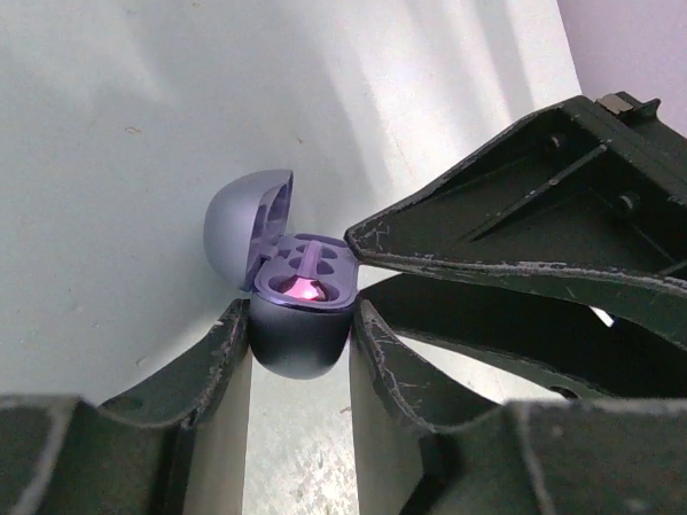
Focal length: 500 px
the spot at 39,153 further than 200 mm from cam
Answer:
No
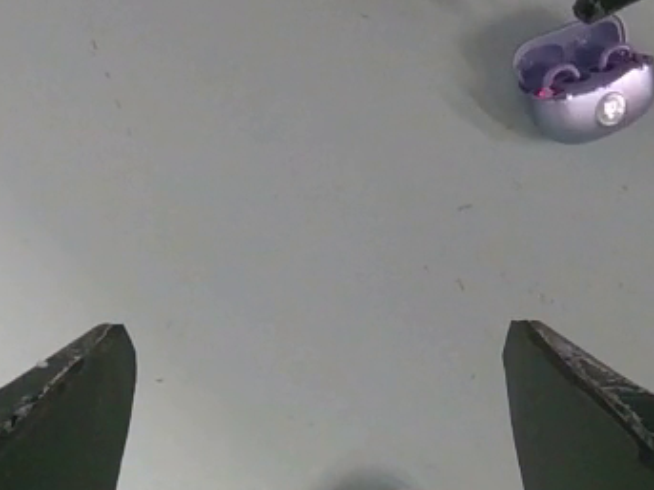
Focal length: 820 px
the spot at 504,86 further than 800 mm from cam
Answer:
No
